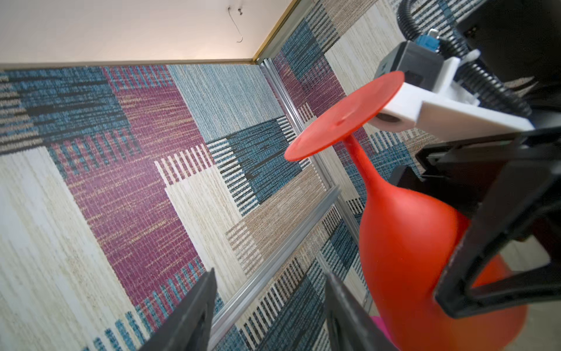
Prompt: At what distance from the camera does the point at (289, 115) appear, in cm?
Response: about 82.4 cm

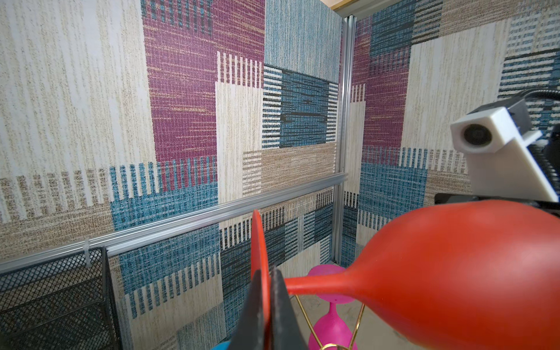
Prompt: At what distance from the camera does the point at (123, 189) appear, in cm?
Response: about 36.9 cm

